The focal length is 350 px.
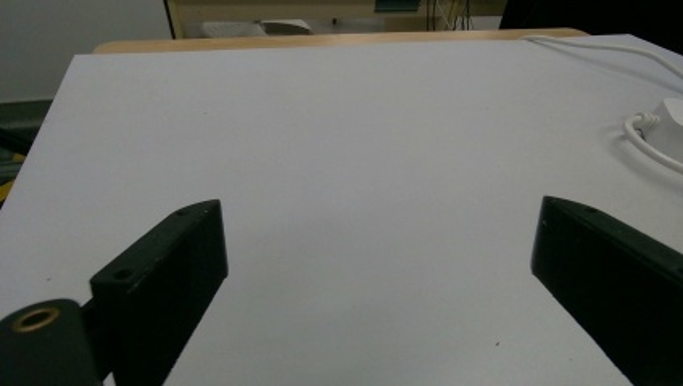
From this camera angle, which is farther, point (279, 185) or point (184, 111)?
point (184, 111)

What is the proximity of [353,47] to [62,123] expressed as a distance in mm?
322

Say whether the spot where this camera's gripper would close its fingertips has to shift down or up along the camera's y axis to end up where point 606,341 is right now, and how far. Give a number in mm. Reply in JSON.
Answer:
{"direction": "down", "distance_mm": 26}

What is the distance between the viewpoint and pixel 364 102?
34.3cm

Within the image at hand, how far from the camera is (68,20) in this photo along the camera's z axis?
3.382 feet

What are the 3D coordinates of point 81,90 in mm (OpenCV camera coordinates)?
(-239, -94, 318)

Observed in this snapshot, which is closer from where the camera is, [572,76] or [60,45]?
[572,76]

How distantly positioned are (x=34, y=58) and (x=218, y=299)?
1324 mm

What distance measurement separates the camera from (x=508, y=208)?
0.24 metres

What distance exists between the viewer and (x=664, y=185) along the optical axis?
0.28m

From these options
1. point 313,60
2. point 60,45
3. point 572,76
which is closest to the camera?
point 313,60

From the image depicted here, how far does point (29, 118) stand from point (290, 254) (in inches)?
57.94

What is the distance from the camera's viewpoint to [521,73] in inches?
16.84

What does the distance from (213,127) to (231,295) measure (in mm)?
161

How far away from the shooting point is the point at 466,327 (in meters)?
0.18

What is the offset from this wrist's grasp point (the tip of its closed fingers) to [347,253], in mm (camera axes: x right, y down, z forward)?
(-6, 28, 93)

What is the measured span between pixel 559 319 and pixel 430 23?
155.1cm

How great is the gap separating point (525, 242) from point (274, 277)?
159mm

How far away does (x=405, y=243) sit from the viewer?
8.46 inches

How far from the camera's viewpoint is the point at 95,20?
41.79 inches

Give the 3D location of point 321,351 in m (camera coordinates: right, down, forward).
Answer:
(-0.010, 0.074, 0.163)

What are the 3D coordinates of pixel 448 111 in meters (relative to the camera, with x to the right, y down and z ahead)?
(0.104, -0.080, 0.341)

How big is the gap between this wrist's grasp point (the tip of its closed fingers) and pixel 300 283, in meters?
0.09

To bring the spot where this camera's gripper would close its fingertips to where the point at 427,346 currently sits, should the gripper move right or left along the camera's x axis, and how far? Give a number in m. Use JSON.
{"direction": "right", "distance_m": 0.032}

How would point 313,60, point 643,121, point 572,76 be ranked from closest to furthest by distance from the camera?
point 643,121, point 313,60, point 572,76

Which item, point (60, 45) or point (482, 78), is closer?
point (482, 78)

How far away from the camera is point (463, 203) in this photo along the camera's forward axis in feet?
0.81
